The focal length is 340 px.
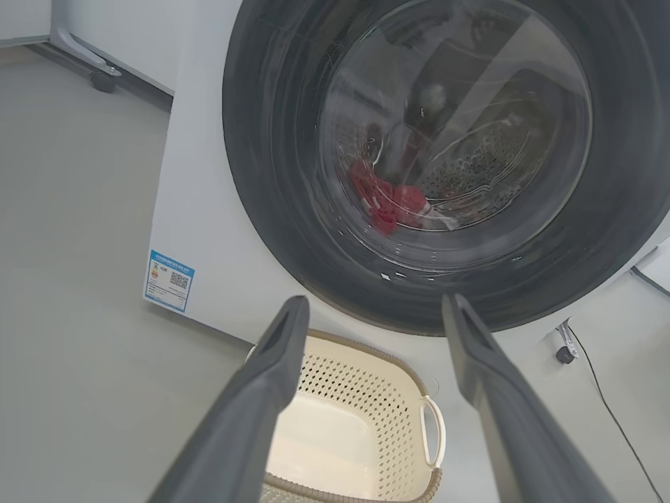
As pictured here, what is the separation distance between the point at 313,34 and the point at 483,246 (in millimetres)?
296

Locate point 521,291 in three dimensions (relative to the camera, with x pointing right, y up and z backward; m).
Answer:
(0.214, -0.047, -0.378)

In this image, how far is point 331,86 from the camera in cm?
33.6

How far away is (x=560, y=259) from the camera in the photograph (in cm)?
35.5

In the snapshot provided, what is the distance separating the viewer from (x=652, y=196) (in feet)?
0.96

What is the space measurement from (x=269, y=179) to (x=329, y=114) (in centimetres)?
9.0

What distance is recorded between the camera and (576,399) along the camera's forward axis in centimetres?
92.5

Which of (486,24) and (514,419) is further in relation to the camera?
(486,24)

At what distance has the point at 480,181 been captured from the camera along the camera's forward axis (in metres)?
0.42

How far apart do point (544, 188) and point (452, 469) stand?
0.50 meters

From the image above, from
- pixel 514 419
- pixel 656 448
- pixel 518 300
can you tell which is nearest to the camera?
pixel 514 419

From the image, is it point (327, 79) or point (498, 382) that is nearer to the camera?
point (498, 382)

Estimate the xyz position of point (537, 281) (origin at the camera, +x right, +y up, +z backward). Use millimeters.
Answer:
(229, -35, -370)

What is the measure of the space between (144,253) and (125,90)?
61.2 cm

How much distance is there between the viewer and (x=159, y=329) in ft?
1.76

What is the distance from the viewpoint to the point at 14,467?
36.2 cm

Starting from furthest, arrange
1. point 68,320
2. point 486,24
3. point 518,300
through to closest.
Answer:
point 68,320 > point 518,300 > point 486,24

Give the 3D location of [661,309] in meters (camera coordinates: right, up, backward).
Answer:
(2.176, -0.395, -2.056)

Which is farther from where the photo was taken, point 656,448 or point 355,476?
point 656,448

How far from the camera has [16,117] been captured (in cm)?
72.2

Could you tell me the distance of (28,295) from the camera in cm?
49.2

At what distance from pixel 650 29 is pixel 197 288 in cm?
55.8

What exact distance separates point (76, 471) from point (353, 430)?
0.35 meters
